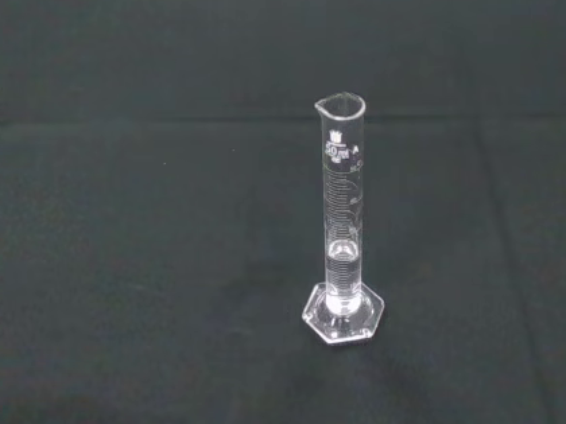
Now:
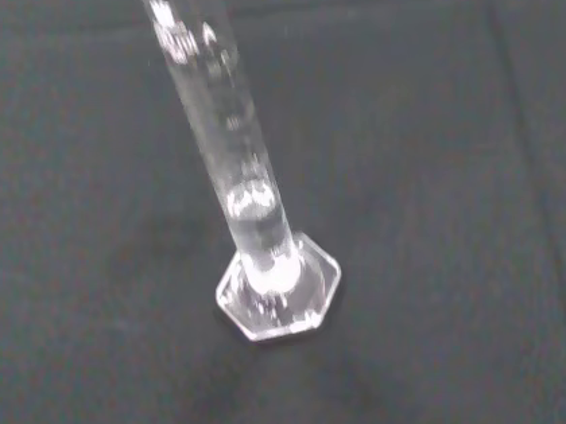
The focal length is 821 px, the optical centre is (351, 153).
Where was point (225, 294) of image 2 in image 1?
[307, 313]
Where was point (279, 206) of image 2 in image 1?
[360, 256]
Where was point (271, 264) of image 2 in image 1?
[349, 293]
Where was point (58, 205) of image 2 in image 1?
[181, 245]
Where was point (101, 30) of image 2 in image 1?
[196, 121]
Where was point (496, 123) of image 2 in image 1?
[484, 215]
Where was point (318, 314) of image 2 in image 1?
[371, 330]
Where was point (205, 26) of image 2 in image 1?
[355, 145]
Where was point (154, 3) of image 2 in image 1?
[331, 131]
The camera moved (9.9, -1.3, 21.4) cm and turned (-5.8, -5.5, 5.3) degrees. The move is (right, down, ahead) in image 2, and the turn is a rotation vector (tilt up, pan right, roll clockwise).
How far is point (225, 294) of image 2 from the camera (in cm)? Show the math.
In image 1: (307, 313)
Lens distortion: small
Corrected for the turn = (307, 313) rotated by (5.8, 5.5, -5.3) degrees = (397, 228)
Shift in x = 397 - 225 = 172 px
Pixels from centre = 397 - 351 = 46 px
Depth = (focal length · move right - pixels from centre · move ahead) / shift = (821 · 9.9 - 46 · 21.4) / 172 = (8127.9 - 984.4) / 172 = 7143.5 / 172 = 41.5 cm
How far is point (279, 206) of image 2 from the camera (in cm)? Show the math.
In image 1: (360, 256)
Lens distortion: small
Corrected for the turn = (360, 256) rotated by (5.8, 5.5, -5.3) degrees = (444, 168)
Shift in x = 444 - 279 = 165 px
Pixels from centre = 444 - 351 = 93 px
Depth = (focal length · move right - pixels from centre · move ahead) / shift = (821 · 9.9 - 93 · 21.4) / 165 = (8127.9 - 1990.2) / 165 = 6137.7 / 165 = 37.2 cm
